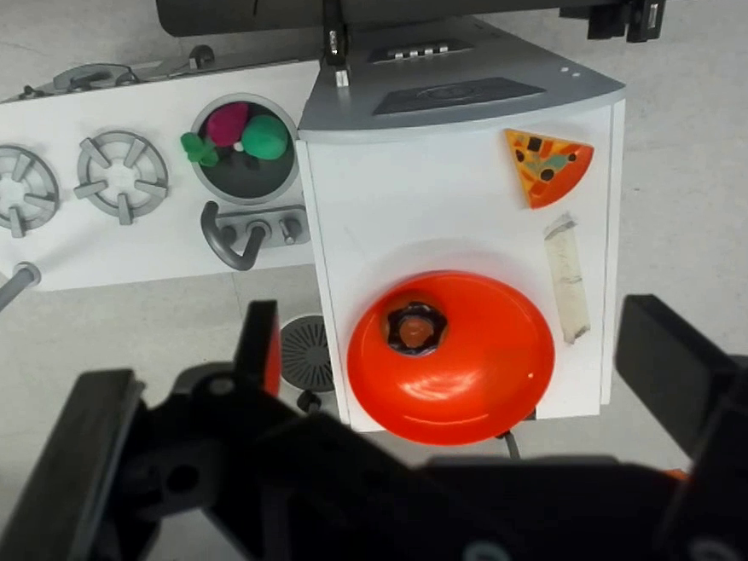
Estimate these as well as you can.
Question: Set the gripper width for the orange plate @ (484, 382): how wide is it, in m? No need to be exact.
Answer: 0.18 metres

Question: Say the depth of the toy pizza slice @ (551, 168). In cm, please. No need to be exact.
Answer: 49 centimetres

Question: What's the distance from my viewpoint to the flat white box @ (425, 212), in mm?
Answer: 527 millimetres

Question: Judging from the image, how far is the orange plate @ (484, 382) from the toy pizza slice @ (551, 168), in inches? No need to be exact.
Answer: 8 inches

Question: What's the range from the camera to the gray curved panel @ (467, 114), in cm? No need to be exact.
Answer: 48 centimetres

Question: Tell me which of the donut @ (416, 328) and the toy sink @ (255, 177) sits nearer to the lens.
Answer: The donut

